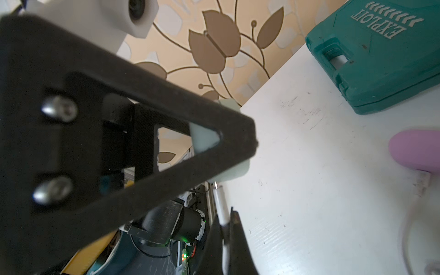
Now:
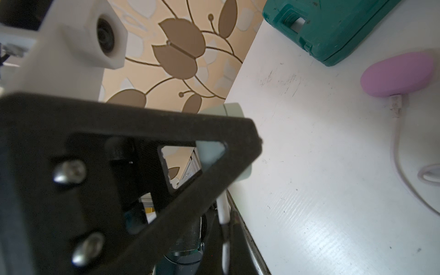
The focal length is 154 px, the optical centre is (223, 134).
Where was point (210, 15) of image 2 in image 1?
[254, 21]
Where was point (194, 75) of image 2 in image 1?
[219, 73]
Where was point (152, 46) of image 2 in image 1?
[189, 31]
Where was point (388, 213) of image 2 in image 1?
out of view
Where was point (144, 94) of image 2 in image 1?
[166, 73]
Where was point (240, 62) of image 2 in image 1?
[268, 76]
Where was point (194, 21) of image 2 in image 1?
[237, 22]
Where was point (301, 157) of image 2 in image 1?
[299, 194]
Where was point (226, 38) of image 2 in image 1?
[262, 49]
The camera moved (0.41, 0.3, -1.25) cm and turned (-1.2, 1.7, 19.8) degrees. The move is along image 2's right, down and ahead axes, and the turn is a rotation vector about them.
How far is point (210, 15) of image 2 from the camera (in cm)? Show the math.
Same point in image 1: (254, 21)
Lens distortion: small, but non-square pixels can throw off triangulation
Estimated depth ≈ 44.1 cm
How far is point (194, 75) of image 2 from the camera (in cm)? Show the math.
Same point in image 1: (219, 73)
Lens distortion: small
Without the rotation = (219, 73) rotated by (1.2, -1.7, -19.8) degrees = (193, 75)
Disparity in x = 193 - 194 = -1 px, too small to triangulate
Estimated depth ≈ 50.0 cm
